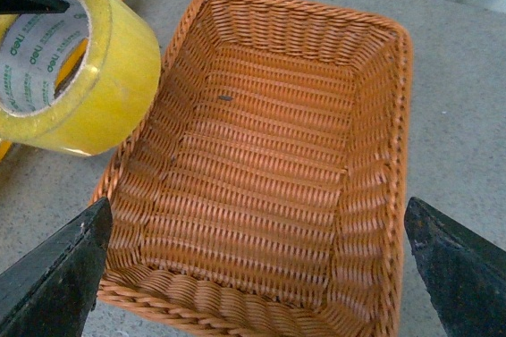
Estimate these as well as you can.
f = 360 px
Query: How far does the hand need to go straight ahead to be even with the roll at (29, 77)? Reply in plain English.
Result: Along the tool axis, the roll sits beyond the tool tip by 15.1 cm.
Query: What's the lateral misalignment of the roll relative to the jaws? Reply in plain English.
Result: Relative to the jaws, the side-to-side position of the roll is 14.0 cm to the left.
